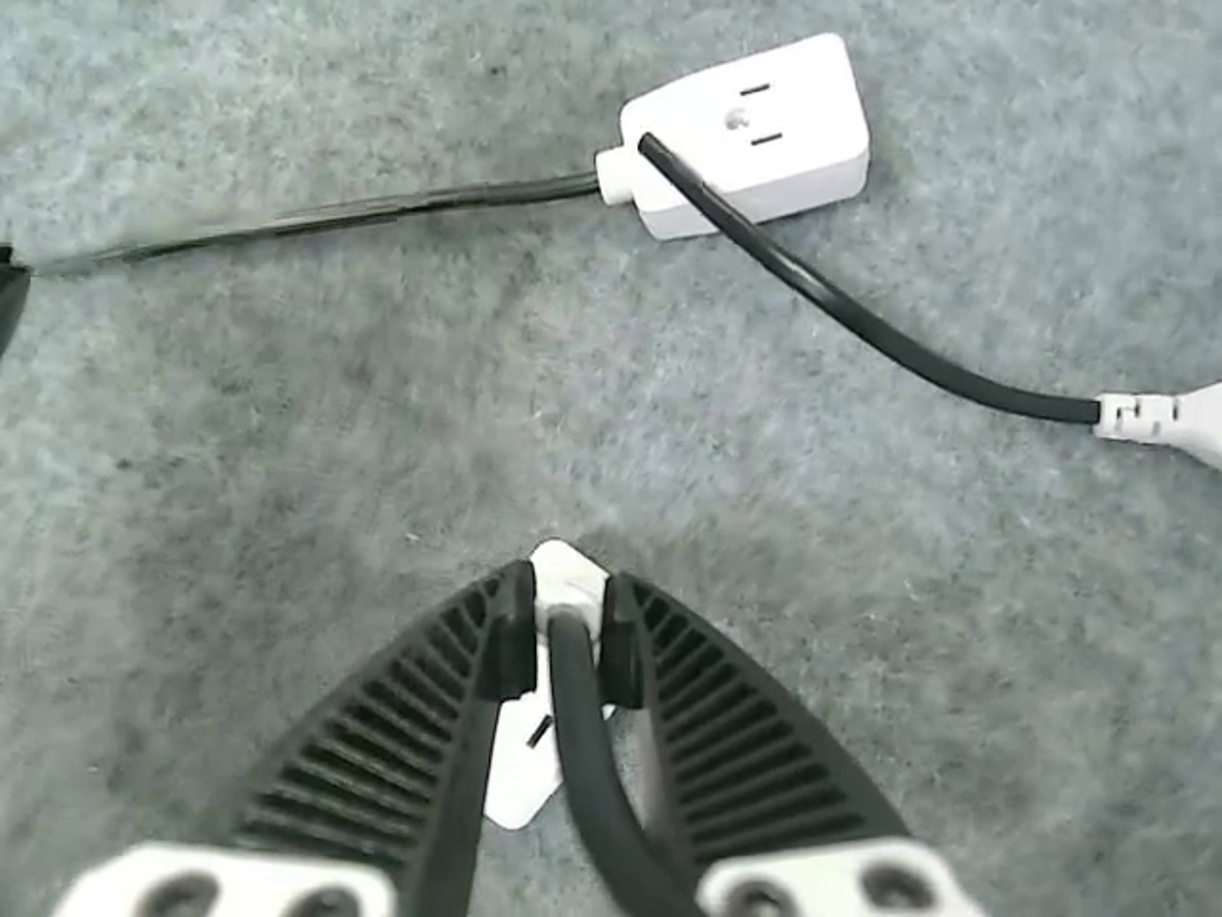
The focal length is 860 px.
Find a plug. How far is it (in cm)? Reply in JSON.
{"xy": [770, 125], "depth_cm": 17.8}
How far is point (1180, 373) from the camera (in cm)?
18.8
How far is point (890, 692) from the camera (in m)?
0.18
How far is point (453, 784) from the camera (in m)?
0.09
